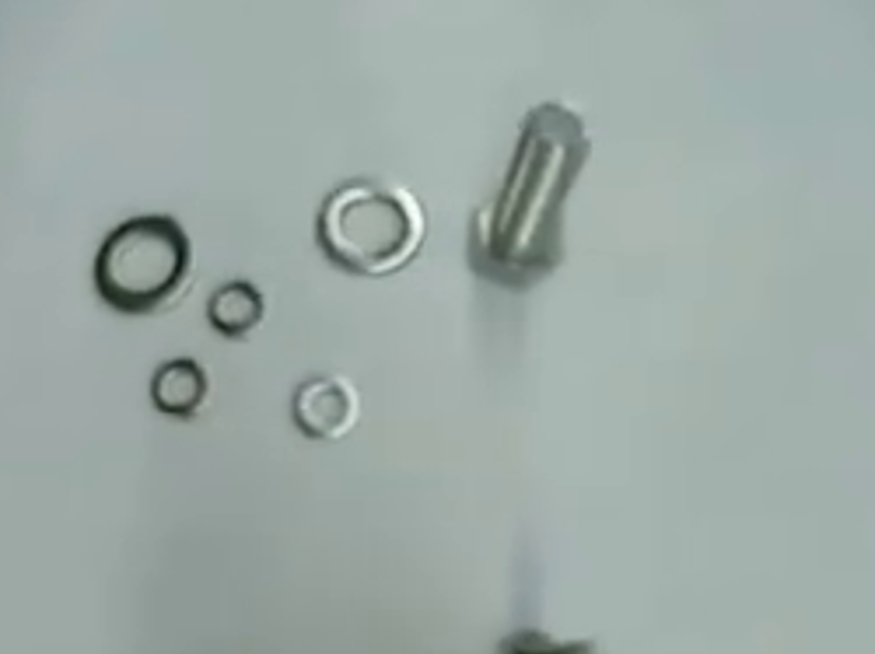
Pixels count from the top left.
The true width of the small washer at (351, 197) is 3.4 cm.
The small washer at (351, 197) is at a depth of 24.3 cm.
